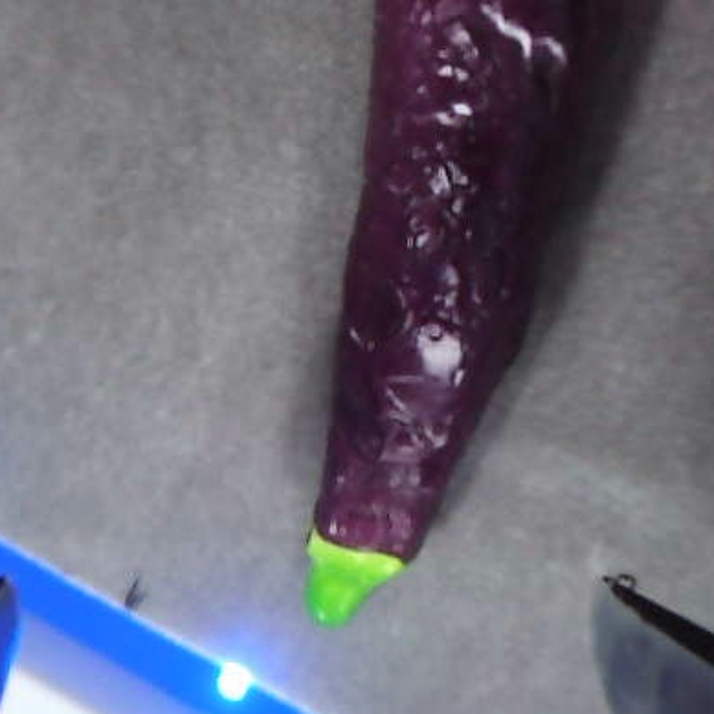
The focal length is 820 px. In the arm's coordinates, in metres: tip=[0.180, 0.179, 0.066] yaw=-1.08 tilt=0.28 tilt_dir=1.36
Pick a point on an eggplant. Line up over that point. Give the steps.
Eggplant: pixel (446, 276)
Going straight down, the gripper lands at: (351, 531)
Gap right in the image ≈ 0.018 m
Gap up in the image ≈ 0.052 m
Image right, in the arm's axes = (cos(yaw), sin(yaw)) = (cos(-1.08), sin(-1.08)) = (0.471, -0.882)
Image up, in the arm's axes = (-sin(yaw), cos(yaw)) = (0.882, 0.471)
Move = gap right × image right + gap up × image up = 0.018 × (0.471, -0.882) + 0.052 × (0.882, 0.471) = (0.054, 0.009) m
Target = tip + move = (0.180, 0.179) + (0.054, 0.009) = (0.234, 0.188) m
Distance to move = √(0.054² + 0.009²) = 0.055 m
Lined up to begin with (within 0.02 m)? 0.055 ≥ 0.02, so no
